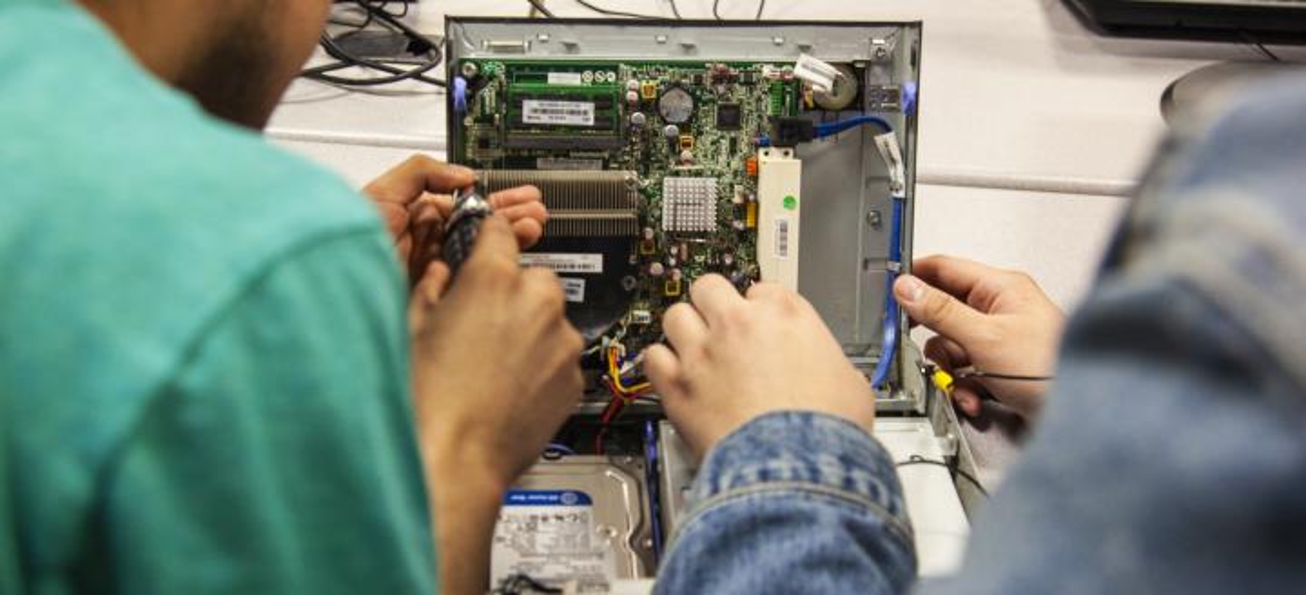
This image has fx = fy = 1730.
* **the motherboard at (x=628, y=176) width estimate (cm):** 19
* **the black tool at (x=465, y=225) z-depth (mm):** 978
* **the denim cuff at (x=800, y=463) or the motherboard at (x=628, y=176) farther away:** motherboard
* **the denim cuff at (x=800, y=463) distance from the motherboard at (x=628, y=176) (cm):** 40
